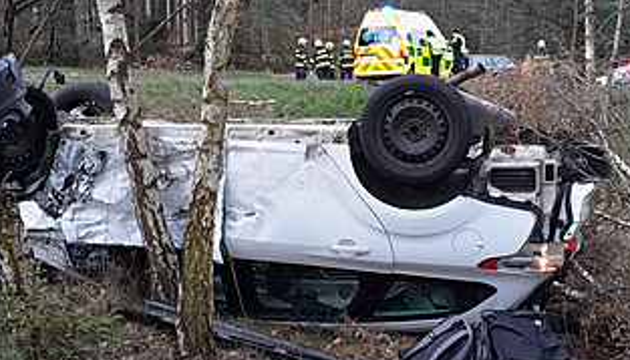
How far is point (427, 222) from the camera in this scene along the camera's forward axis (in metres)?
5.54

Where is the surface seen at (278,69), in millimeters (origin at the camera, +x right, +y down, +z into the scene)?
(-1239, -3764, 27905)

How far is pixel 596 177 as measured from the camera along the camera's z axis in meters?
5.95

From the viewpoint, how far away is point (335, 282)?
5.82 meters

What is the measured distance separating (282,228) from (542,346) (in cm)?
185

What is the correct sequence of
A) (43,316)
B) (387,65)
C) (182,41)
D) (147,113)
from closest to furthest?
1. (43,316)
2. (147,113)
3. (387,65)
4. (182,41)

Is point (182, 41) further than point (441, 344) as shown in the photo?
Yes

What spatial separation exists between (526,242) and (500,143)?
1.05 meters

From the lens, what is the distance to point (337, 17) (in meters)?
32.0

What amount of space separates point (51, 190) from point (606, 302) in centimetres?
422

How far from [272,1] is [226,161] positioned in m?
21.3

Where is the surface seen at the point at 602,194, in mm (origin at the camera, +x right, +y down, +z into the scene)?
(2431, 117, 7042)

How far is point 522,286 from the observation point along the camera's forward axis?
5.63m

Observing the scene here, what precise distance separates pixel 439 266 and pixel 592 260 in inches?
76.4

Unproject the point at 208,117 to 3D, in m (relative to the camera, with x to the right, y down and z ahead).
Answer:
(-0.66, -0.39, 5.08)

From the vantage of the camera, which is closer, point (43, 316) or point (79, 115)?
point (43, 316)

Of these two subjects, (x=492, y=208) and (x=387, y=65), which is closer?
(x=492, y=208)

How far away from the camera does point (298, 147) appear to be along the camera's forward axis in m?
5.75

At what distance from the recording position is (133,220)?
5975 mm

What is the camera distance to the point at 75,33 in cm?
2416

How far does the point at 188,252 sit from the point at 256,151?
107cm

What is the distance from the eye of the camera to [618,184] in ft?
20.9

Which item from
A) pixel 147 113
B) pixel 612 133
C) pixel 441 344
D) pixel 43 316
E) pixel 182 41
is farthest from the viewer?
pixel 182 41
